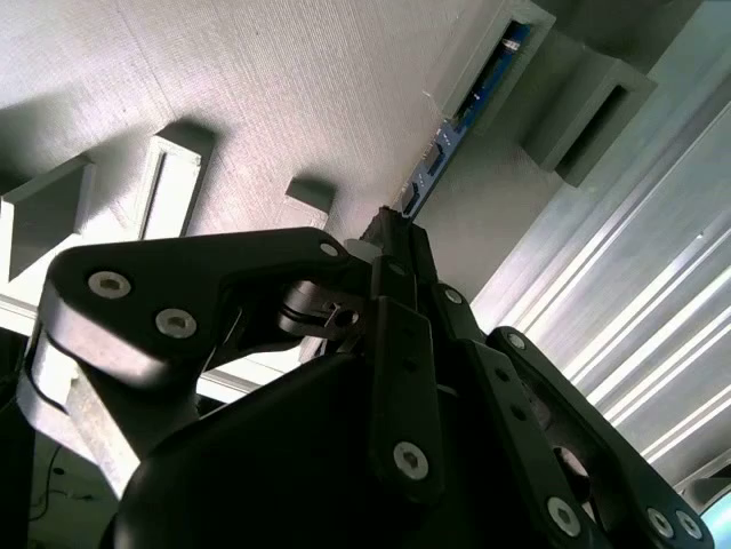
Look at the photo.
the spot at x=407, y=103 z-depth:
15.2 cm.
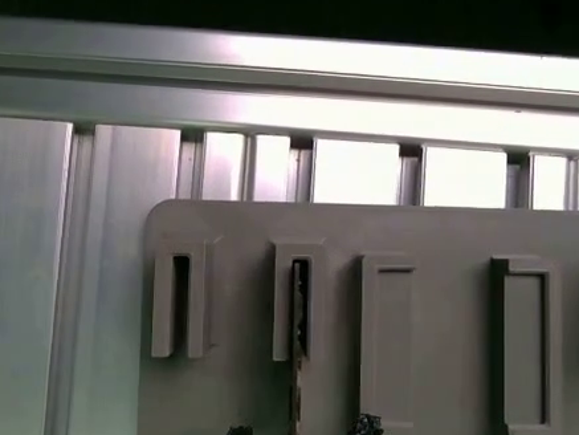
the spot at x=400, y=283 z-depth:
17.5 cm.
